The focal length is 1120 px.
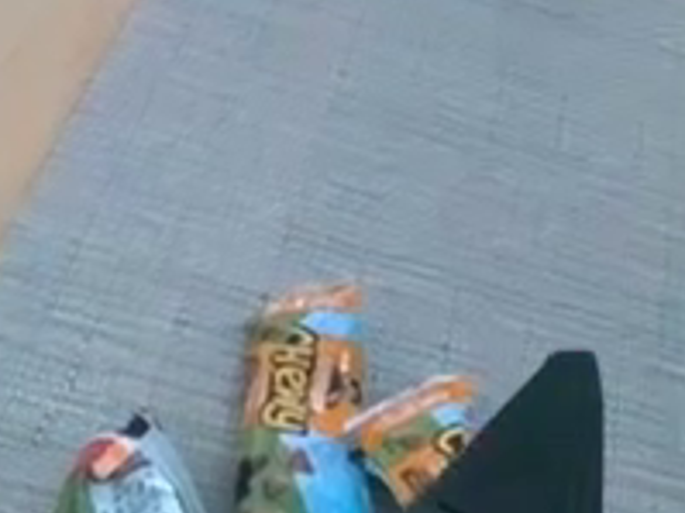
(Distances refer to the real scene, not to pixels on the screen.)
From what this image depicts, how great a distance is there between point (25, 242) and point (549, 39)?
0.205 metres

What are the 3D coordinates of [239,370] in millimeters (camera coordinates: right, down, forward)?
(-27, 31, 323)

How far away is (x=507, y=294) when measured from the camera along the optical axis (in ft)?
1.155

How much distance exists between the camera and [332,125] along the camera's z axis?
1.252 feet

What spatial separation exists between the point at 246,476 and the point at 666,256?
0.550 feet

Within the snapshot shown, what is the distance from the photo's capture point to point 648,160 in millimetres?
397

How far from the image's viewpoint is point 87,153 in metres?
0.359

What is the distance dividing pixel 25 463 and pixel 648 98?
9.99 inches

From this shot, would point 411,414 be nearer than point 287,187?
Yes

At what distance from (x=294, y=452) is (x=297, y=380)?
2.2cm

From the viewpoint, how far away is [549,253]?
364mm

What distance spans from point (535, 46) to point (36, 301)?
0.670 ft

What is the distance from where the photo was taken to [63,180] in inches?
13.82

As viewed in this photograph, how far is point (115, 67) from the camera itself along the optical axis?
380 millimetres

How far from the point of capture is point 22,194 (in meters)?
0.346

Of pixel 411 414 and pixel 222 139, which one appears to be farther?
pixel 222 139

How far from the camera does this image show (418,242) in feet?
1.174

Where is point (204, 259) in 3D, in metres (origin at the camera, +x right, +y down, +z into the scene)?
(-0.038, 0.001, 0.342)

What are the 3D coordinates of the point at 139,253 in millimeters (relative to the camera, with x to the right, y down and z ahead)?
(-57, -1, 340)

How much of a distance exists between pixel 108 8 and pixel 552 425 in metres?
0.337
